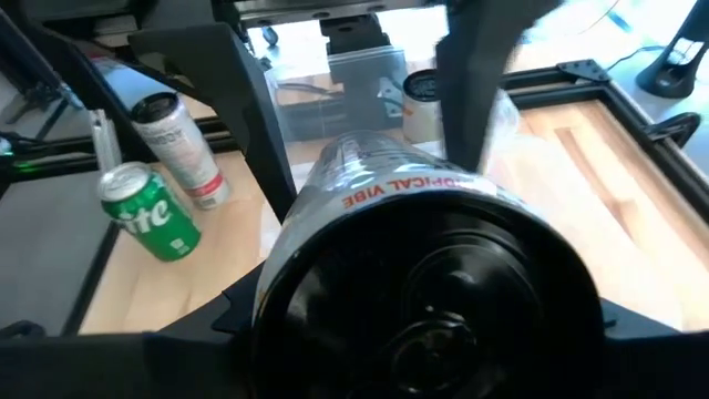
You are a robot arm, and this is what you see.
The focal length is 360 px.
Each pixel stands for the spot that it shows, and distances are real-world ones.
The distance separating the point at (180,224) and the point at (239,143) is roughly 349 mm.
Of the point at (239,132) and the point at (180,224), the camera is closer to the point at (239,132).
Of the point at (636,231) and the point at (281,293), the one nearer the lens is the point at (281,293).
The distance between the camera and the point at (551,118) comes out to 544 mm.
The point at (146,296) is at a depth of 424 mm.
